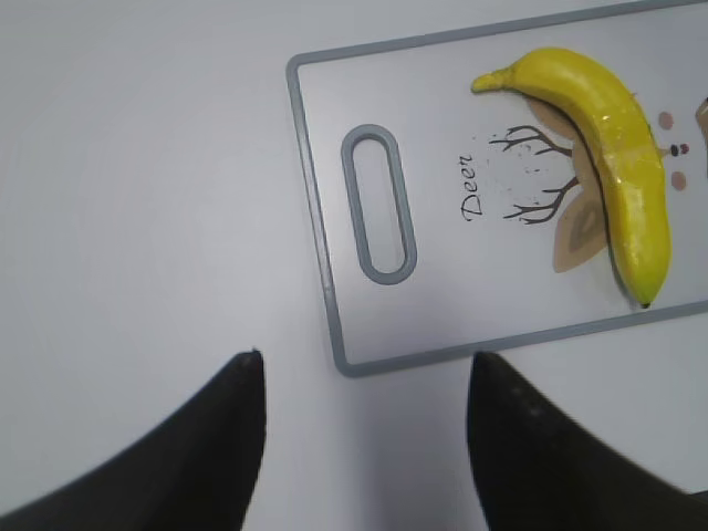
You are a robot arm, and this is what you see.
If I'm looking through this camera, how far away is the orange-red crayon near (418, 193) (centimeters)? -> No orange-red crayon in view, so I can't say.
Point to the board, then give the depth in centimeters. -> (443, 111), 38.2 cm
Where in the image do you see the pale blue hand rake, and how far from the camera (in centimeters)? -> The camera can't see the pale blue hand rake from here.
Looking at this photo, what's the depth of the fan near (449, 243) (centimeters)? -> I don't see any fan in this image.
